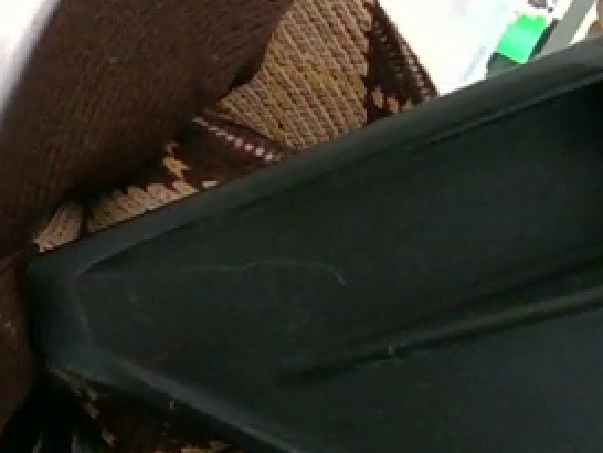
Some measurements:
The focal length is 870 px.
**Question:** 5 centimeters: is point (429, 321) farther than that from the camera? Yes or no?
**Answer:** yes

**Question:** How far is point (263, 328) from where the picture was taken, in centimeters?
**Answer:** I'd estimate 9.9 centimeters.

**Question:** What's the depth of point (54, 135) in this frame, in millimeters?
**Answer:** That's 100 millimeters.

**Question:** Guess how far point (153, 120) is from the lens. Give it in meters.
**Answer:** Maybe 0.107 meters.

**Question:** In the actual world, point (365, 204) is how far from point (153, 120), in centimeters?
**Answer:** I get 2.9 centimeters.

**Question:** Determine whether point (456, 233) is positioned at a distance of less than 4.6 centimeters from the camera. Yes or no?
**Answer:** no

